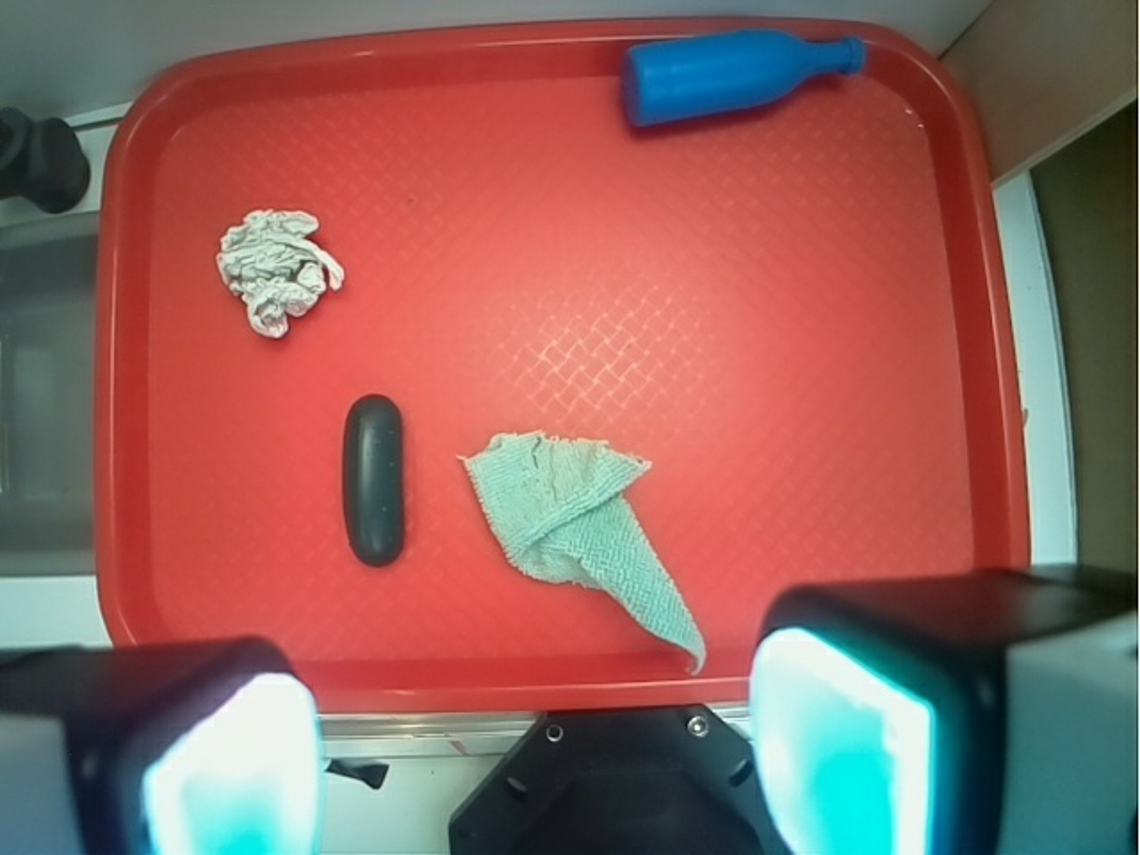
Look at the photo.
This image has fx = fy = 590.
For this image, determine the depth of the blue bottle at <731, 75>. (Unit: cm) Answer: 27.5 cm
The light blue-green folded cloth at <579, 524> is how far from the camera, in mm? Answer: 270 mm
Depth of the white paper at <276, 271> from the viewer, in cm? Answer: 28.5 cm
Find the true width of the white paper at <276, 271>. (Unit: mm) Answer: 49 mm
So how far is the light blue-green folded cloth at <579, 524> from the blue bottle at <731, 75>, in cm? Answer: 22.8 cm
